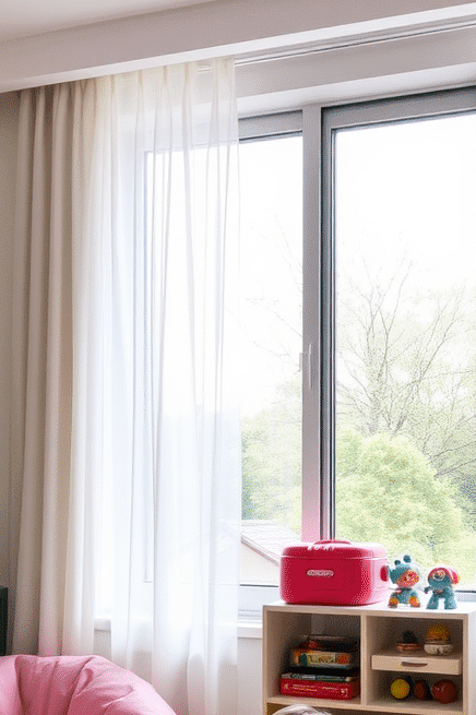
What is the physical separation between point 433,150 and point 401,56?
0.31m

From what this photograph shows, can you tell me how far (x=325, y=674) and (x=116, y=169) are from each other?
6.04ft

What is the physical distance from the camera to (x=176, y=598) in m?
3.47

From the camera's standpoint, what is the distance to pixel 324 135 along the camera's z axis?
3.77 meters

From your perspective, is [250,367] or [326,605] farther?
[250,367]

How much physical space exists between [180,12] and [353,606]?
6.29 ft

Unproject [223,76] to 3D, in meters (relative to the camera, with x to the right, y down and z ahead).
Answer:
(-0.05, -0.89, 3.68)

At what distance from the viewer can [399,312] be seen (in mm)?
3580

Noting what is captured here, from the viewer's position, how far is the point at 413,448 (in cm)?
348

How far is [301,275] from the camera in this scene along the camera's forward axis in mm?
3702

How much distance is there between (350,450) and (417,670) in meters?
0.85

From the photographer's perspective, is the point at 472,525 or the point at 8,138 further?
the point at 8,138

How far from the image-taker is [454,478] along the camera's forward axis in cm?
341

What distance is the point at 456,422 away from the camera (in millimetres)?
3440

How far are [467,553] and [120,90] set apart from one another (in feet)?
6.39

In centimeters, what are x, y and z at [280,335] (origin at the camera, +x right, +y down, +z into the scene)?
(14, -7, 371)

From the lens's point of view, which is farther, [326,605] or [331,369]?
[331,369]

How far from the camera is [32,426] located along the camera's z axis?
3767mm

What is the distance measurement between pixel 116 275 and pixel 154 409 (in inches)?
19.5

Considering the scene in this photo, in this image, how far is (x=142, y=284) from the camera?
372 cm

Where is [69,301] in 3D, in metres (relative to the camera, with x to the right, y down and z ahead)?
(-0.58, -0.18, 3.81)
